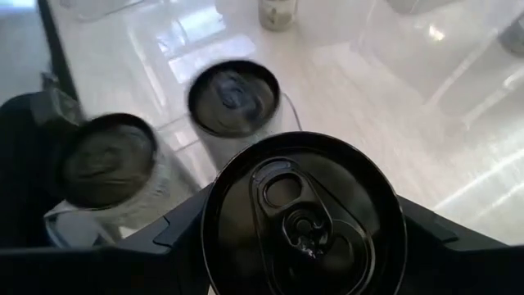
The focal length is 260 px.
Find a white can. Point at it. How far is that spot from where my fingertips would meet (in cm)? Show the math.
Where the fingertips would meet: pixel (292, 193), depth ~ 10.9 cm
White can: pixel (275, 20), depth ~ 37.5 cm
Forward = object depth - fingertip depth = 37.5 - 10.9 = 26.6 cm
Right of the fingertips ~ 0.2 cm
Down from the fingertips ~ -20.0 cm
Total distance = sqrt(forward**2 + right**2 + down**2) = sqrt(26.6**2 + 0.2**2 + (-20.0)**2) = 33.3 cm
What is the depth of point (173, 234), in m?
0.064
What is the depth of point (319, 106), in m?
0.345
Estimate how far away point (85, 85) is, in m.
0.365
